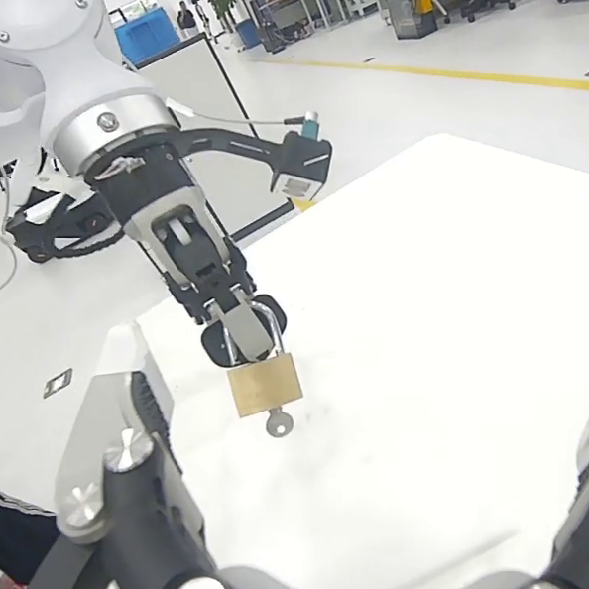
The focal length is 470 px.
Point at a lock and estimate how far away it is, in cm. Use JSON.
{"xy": [266, 384], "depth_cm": 33.4}
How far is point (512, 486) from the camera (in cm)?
29.3
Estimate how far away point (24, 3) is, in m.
0.248
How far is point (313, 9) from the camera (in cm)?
628.6
